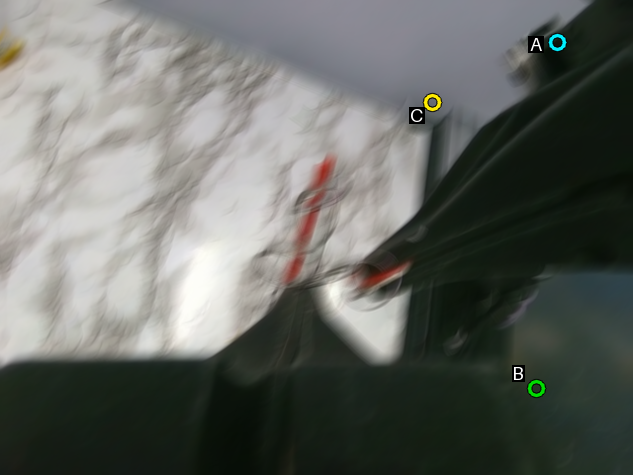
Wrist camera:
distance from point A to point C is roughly 57.2 centimetres
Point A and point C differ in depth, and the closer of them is point A.
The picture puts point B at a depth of 53.0 centimetres.
